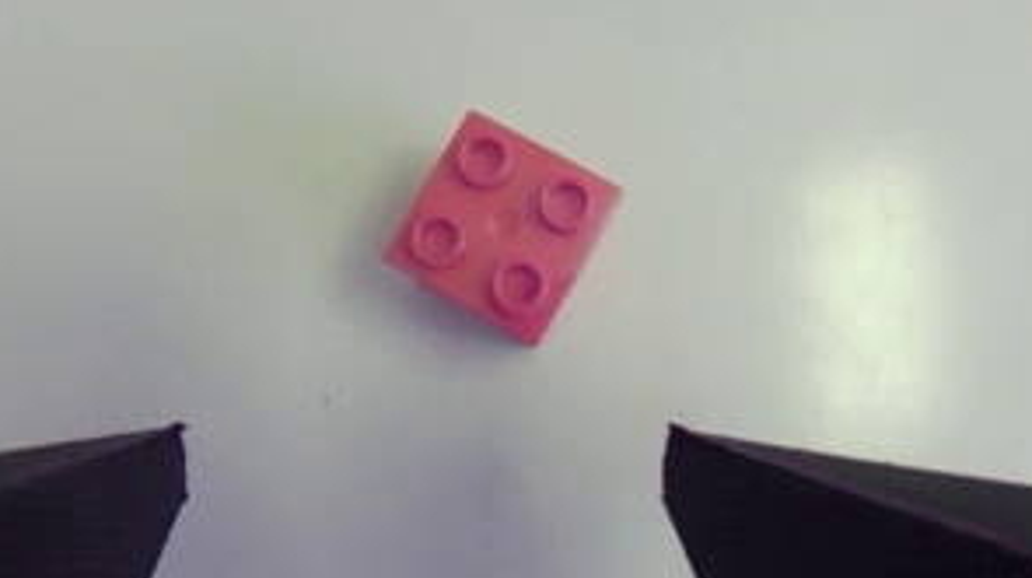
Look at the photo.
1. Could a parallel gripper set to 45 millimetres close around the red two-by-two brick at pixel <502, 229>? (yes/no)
yes
